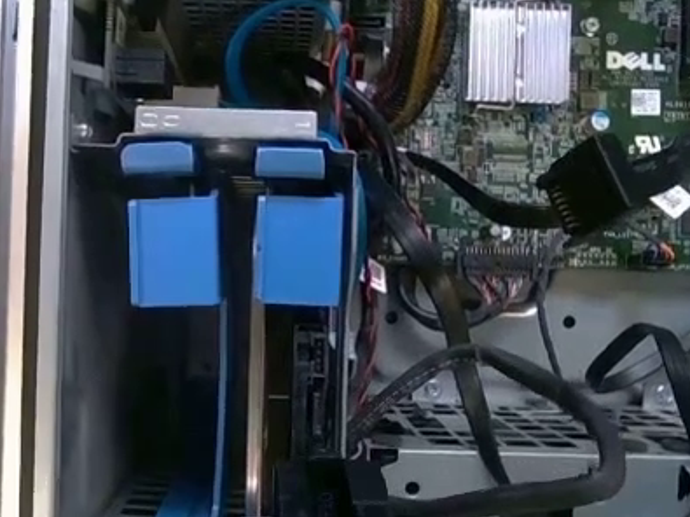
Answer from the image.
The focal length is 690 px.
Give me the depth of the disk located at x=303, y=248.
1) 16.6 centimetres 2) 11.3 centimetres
1
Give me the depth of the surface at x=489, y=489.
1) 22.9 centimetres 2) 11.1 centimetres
1
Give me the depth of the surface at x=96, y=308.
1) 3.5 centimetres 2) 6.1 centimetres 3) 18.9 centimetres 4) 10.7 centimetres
3
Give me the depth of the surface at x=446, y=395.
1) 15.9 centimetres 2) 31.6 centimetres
2
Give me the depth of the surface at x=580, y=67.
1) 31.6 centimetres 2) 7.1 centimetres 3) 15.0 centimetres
1
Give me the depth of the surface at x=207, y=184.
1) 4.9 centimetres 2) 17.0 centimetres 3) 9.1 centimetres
2
